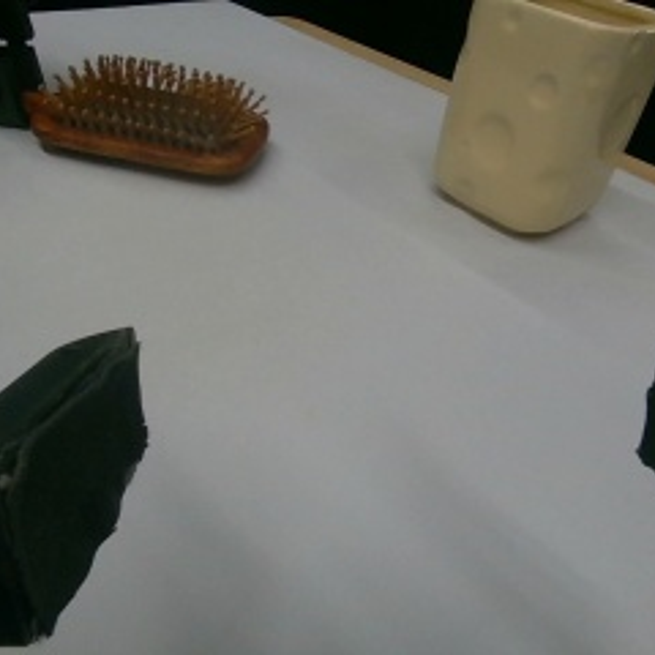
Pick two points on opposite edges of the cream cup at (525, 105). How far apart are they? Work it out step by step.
Actual size ~ 9.6 cm
Endpoints: (452, 85), (631, 134)
Apparent size = sqrt((631 - 452)**2 + (134 - 85)**2) = 186 px
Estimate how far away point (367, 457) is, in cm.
19.8
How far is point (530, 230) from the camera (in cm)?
31.9
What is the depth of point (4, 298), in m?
0.235
